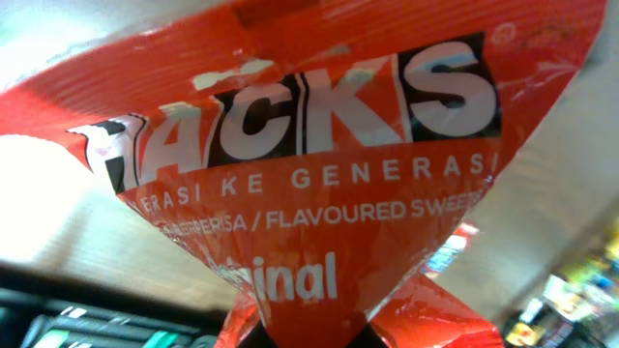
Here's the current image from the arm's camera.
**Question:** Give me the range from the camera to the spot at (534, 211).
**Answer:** 53.5 cm.

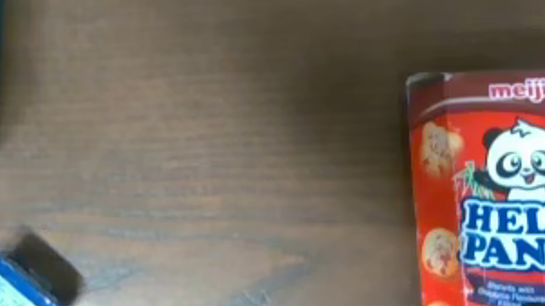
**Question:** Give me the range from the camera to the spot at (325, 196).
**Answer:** 28.1 cm.

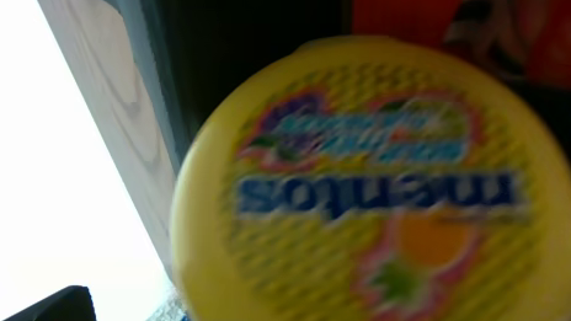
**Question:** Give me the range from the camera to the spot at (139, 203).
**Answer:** 55.0 cm.

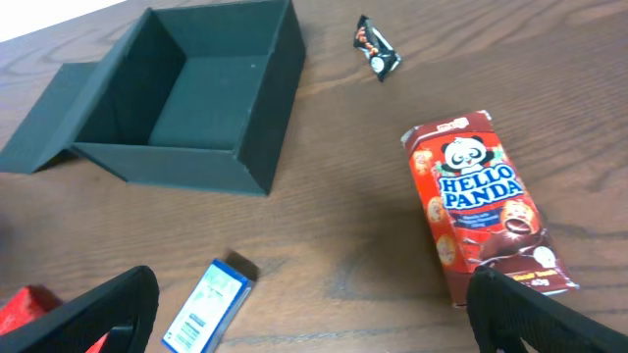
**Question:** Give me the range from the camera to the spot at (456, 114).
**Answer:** 31.4 cm.

